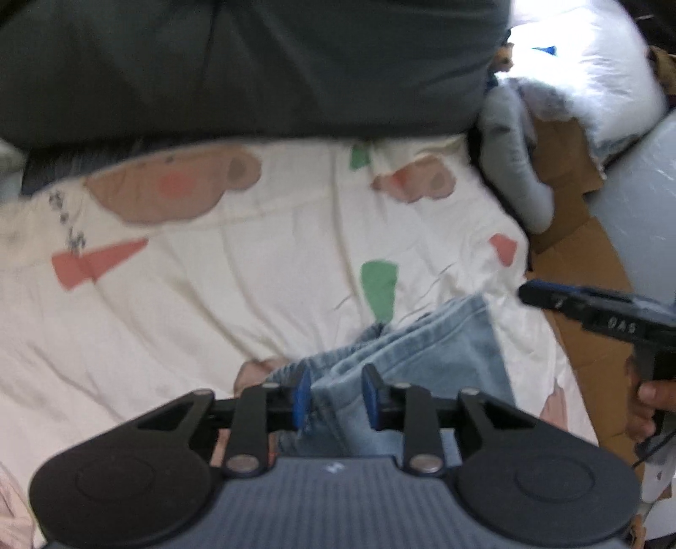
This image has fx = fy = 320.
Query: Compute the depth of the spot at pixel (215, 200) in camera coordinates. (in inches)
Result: 11.1 in
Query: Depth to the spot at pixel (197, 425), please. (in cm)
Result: 7.2 cm
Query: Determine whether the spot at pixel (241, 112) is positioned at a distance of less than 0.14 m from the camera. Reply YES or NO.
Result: NO
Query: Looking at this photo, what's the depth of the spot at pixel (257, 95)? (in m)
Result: 0.268 m
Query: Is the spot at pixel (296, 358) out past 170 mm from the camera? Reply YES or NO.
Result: YES
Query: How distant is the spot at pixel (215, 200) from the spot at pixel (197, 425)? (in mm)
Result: 261 mm
